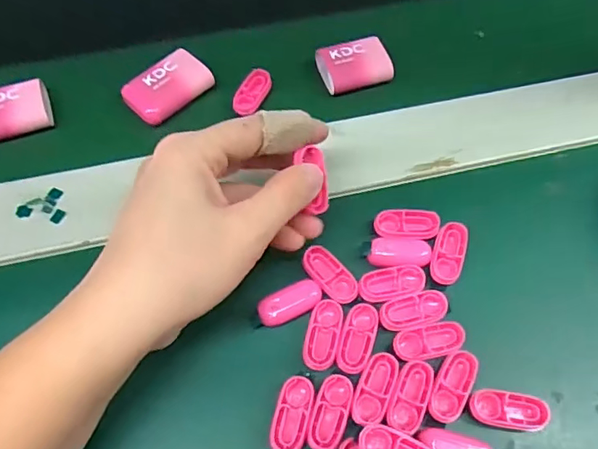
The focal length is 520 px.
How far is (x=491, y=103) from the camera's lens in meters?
0.326

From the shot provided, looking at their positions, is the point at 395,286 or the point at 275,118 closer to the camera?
the point at 275,118

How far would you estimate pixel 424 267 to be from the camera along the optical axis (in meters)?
0.272

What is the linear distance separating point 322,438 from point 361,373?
3.4 centimetres

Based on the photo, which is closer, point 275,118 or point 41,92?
point 275,118

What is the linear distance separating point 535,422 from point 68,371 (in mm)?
200

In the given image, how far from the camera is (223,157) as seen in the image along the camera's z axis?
22.4cm

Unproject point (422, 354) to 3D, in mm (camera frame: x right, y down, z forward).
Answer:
(59, 62, 249)

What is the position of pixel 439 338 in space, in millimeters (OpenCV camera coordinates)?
(68, 56, 253)

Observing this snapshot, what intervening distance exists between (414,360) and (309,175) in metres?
0.101

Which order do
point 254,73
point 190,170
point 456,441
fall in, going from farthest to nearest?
point 254,73
point 456,441
point 190,170

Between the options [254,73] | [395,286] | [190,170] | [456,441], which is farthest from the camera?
[254,73]

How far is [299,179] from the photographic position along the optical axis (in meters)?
0.233

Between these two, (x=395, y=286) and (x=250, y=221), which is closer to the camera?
(x=250, y=221)

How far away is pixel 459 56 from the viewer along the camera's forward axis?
1.195 feet

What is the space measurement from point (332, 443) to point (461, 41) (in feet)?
0.922

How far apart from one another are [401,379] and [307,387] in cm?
4.4

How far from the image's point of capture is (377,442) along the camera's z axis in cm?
21.9

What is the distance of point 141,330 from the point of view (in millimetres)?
188

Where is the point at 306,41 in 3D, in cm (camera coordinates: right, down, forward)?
(0.5, -13.0, 37.0)

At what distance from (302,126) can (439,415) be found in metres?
0.148

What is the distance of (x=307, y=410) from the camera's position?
23.5 cm

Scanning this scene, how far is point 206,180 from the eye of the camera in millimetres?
214
